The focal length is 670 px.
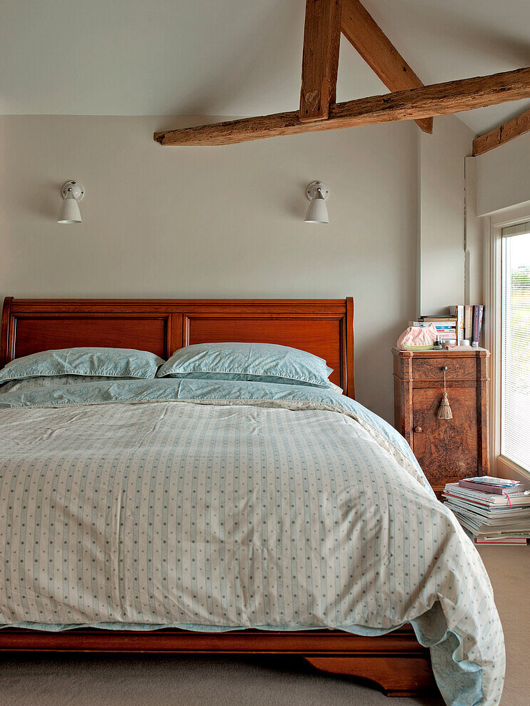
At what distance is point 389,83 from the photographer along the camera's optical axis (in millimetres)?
3587

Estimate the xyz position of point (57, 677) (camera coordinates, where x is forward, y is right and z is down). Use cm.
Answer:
(202, -62, 98)

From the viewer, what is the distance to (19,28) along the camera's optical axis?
11.5 feet

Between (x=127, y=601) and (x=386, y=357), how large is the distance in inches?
109

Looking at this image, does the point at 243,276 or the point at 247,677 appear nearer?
the point at 247,677

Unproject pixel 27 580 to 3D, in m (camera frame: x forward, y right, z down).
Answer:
(1.83, -0.65, 0.62)

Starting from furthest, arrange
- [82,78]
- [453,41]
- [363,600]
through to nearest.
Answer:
[82,78] > [453,41] > [363,600]

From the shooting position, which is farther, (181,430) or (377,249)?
(377,249)

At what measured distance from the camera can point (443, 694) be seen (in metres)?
1.82

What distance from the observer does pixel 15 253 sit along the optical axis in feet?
13.8

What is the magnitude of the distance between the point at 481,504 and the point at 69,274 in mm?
2756

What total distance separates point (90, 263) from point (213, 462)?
8.52ft

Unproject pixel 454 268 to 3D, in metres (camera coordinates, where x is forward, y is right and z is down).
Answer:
(4.14, 1.17, -0.52)

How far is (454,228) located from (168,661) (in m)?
3.04

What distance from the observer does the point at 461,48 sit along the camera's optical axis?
3247mm

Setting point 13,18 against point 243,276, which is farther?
point 243,276

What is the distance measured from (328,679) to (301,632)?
10.1 inches

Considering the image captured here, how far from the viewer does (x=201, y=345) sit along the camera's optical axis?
3785 millimetres

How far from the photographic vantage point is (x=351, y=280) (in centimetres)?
424

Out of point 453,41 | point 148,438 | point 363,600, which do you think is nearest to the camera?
point 363,600

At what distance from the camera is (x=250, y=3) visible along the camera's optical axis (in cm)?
336

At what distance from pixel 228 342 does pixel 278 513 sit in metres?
2.25

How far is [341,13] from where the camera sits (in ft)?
10.4
